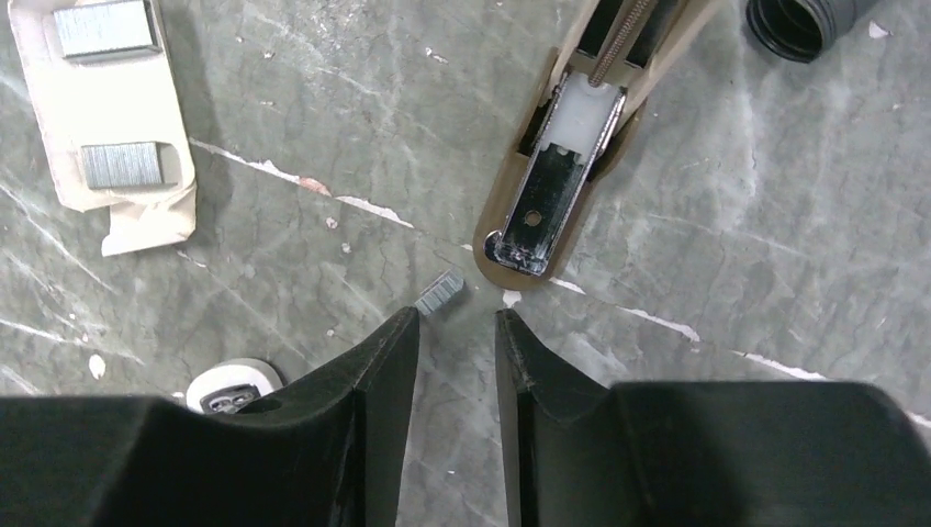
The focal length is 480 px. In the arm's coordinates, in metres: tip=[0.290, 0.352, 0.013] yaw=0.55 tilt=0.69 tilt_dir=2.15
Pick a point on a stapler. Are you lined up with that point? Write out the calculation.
Stapler: pixel (558, 177)
Going straight down, the gripper lands at: (456, 316)
Gap right in the picture ≈ 0.029 m
Gap up in the picture ≈ 0.045 m
Picture right, in the arm's axes = (cos(yaw), sin(yaw)) = (cos(0.55), sin(0.55)) = (0.853, 0.523)
Picture up, in the arm's axes = (-sin(yaw), cos(yaw)) = (-0.523, 0.853)
Move = gap right * picture right + gap up * picture up = 0.029 * (0.853, 0.523) + 0.045 * (-0.523, 0.853) = (0.001, 0.054) m
Target = tip + move = (0.290, 0.352) + (0.001, 0.054) = (0.291, 0.406) m
Length of the move = sqrt(0.001^2 + 0.054^2) = 0.054 m
Lined up (within 0.02 m)? 0.054 >= 0.02, so no
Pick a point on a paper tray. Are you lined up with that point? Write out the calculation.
Paper tray: pixel (111, 92)
Going straight down, the gripper lands at: (456, 316)
Gap right in the picture ≈ -0.102 m
Gap up in the picture ≈ 0.069 m
Picture right, in the arm's axes = (cos(yaw), sin(yaw)) = (cos(0.55), sin(0.55)) = (0.853, 0.523)
Picture up, in the arm's axes = (-sin(yaw), cos(yaw)) = (-0.523, 0.853)
Move = gap right * picture right + gap up * picture up = -0.102 * (0.853, 0.523) + 0.069 * (-0.523, 0.853) = (-0.123, 0.006) m
Target = tip + move = (0.290, 0.352) + (-0.123, 0.006) = (0.167, 0.358) m
Length of the move = sqrt((-0.123)^2 + 0.006^2) = 0.123 m
Lined up (within 0.02 m)? 0.123 >= 0.02, so no
